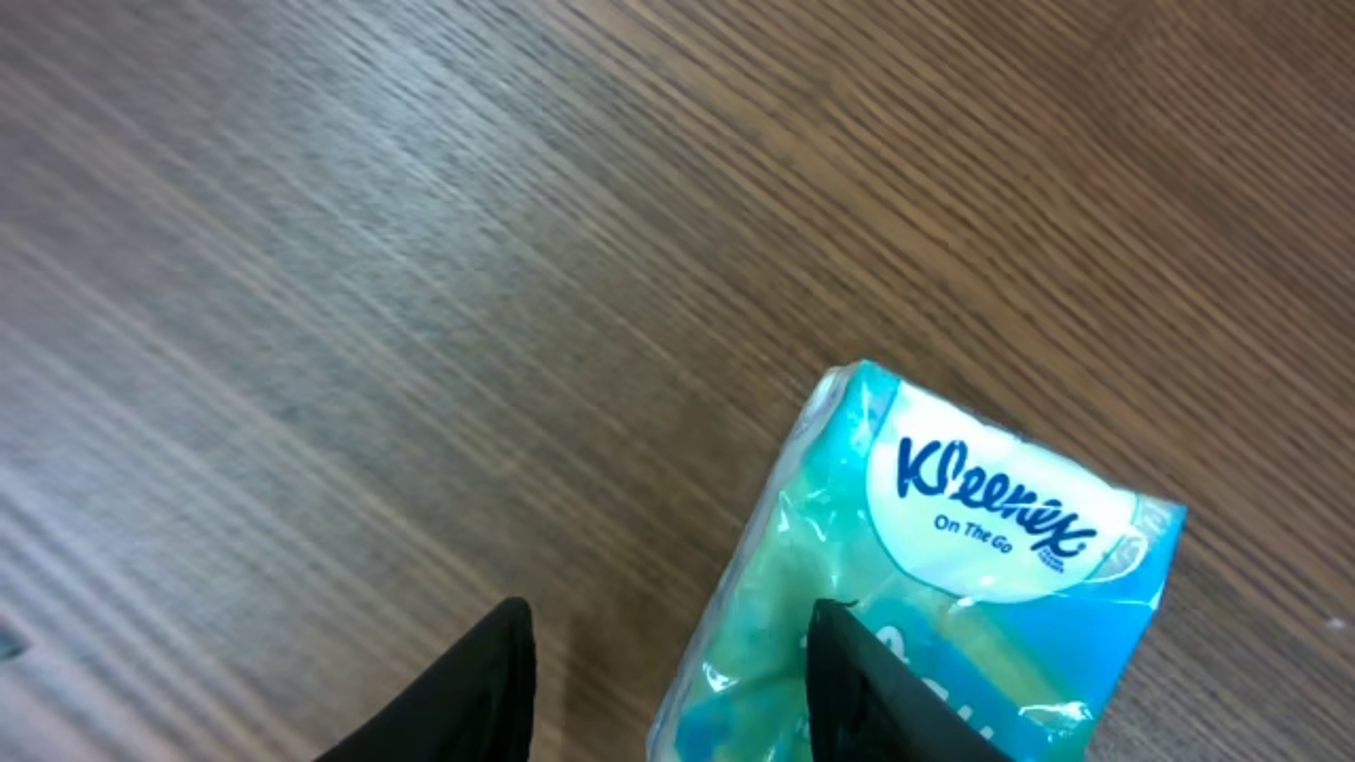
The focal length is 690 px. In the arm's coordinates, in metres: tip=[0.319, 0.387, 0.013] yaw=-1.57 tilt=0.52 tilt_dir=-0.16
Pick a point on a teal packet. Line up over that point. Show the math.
Teal packet: at (928, 521)
Going straight down, the gripper lands at: (658, 594)
Gap right in the image ≈ 0.034 m
Gap up in the image ≈ 0.016 m
Image right, in the arm's axes = (cos(yaw), sin(yaw)) = (cos(-1.57), sin(-1.57)) = (0.001, -1.000)
Image up, in the arm's axes = (-sin(yaw), cos(yaw)) = (1.000, 0.001)
Move = gap right × image right + gap up × image up = 0.034 × (0.001, -1.000) + 0.016 × (1.000, 0.001) = (0.016, -0.034) m
New position = tip + move = (0.319, 0.387) + (0.016, -0.034) = (0.335, 0.353) m
Distance to move = √(0.016² + (-0.034)²) = 0.038 m
Lined up already (within 0.02 m)? 0.038 ≥ 0.02, so no
